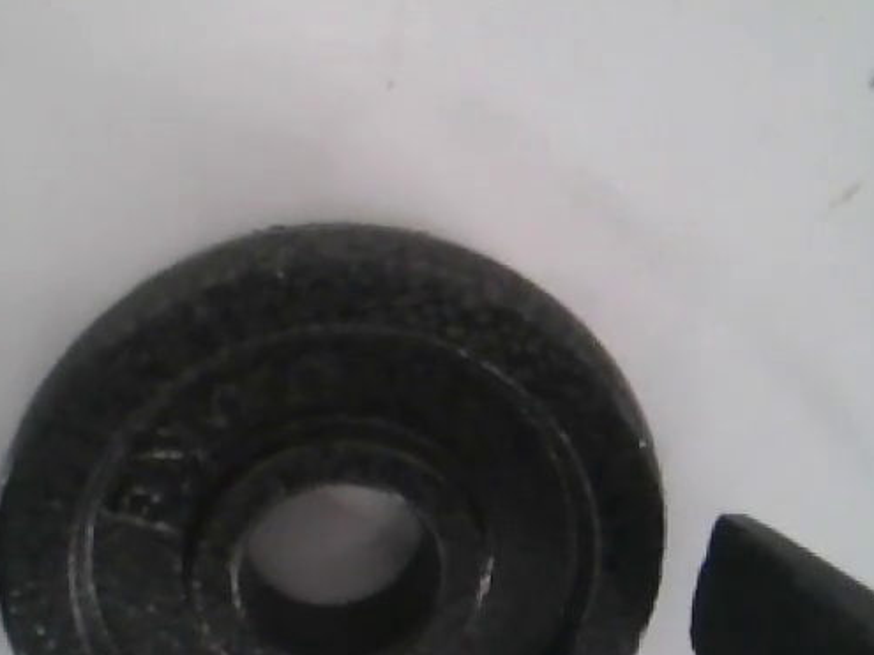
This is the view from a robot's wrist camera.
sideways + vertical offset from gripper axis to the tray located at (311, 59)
Left 0.4 cm, up 6.6 cm
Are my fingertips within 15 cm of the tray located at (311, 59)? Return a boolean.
True
